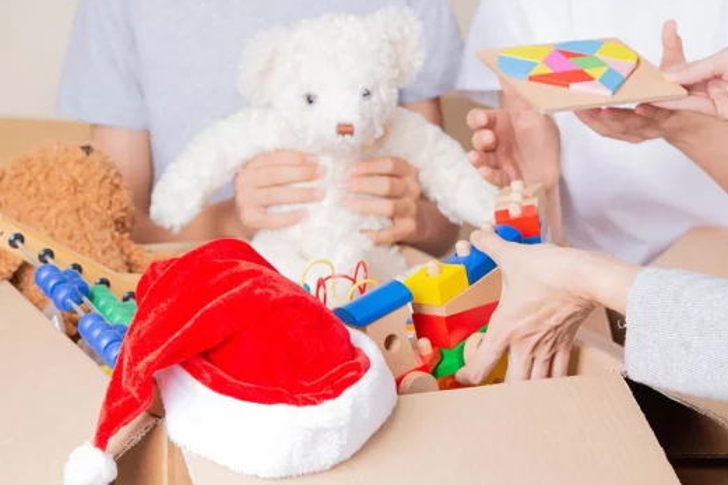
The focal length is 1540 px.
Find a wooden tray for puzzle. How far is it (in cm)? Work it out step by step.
Pixel: (581, 99)
Opposite edges: (478, 56), (685, 92)
Span in pixels = sqrt((685 - 478)^2 + (92 - 56)^2) = 210 px
Physical span: about 19.1 cm
Distance = focal length * physical span / span in pixels = 1540 * 19.1 / 210 = 140.1 cm
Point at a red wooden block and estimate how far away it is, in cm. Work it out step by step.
Pixel: (453, 326)
Opposite edges: (417, 334), (496, 308)
Span in pixels = sqrt((496 - 417)^2 + (334 - 308)^2) = 83 px
Physical span: about 7.4 cm
Distance = focal length * physical span / span in pixels = 1540 * 7.4 / 83 = 137.3 cm
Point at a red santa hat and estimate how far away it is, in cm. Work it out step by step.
Pixel: (241, 371)
Opposite edges: (115, 365), (391, 379)
Span in pixels = sqrt((391 - 115)^2 + (379 - 365)^2) = 276 px
Physical span: about 20.6 cm
Distance = focal length * physical span / span in pixels = 1540 * 20.6 / 276 = 114.9 cm
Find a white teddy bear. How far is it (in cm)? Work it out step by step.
Pixel: (334, 126)
Opposite edges: (155, 187), (418, 115)
Span in pixels = sqrt((418 - 155)^2 + (187 - 115)^2) = 273 px
Physical span: about 28.3 cm
Distance = focal length * physical span / span in pixels = 1540 * 28.3 / 273 = 159.6 cm
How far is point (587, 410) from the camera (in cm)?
122.1
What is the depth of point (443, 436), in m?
1.18
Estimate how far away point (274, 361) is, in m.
1.15
